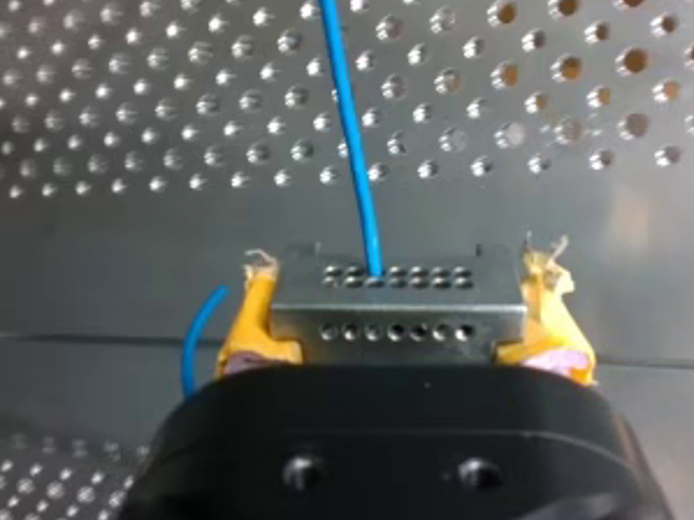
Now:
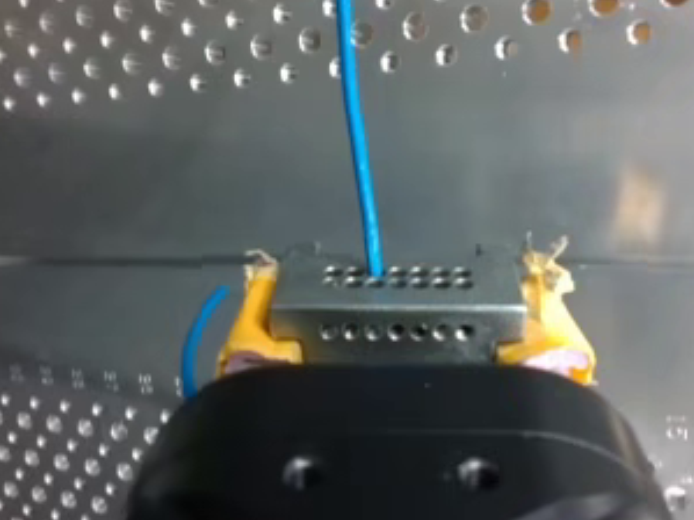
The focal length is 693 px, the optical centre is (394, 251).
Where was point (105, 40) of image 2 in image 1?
[109, 140]
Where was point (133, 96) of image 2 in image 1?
[135, 191]
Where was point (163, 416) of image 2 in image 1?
hidden
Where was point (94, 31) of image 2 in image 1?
[98, 131]
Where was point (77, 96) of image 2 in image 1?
[81, 189]
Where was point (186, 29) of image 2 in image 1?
[188, 133]
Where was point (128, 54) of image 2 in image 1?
[131, 153]
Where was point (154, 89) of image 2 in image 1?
[156, 186]
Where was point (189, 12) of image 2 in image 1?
[190, 119]
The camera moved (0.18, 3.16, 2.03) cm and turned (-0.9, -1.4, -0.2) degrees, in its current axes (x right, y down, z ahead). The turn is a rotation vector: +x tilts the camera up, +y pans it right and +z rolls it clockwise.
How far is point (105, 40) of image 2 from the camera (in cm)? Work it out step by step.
Same point in image 1: (109, 140)
Lens distortion: small
Corrected for the turn = (109, 140) rotated by (0.9, 1.4, 0.2) degrees = (128, 129)
Disparity in y = 129 - 40 = 89 px
Pixels from centre = 129 - 251 = -122 px
Depth = (focal length * move down - pixels from centre * move ahead) / disparity = (693 * 3.16 - (-122) * 2.03) / 89 = (2189.88 - (-247.66)) / 89 = 2437.54 / 89 = 27.4 cm
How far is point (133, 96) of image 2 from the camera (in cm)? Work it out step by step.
Same point in image 1: (135, 191)
Lens distortion: small
Corrected for the turn = (135, 191) rotated by (0.9, 1.4, 0.2) degrees = (154, 180)
Disparity in y = 180 - 96 = 84 px
Pixels from centre = 180 - 251 = -71 px
Depth = (focal length * move down - pixels from centre * move ahead) / disparity = (693 * 3.16 - (-71) * 2.03) / 84 = (2189.88 - (-144.13)) / 84 = 2334.01 / 84 = 27.8 cm
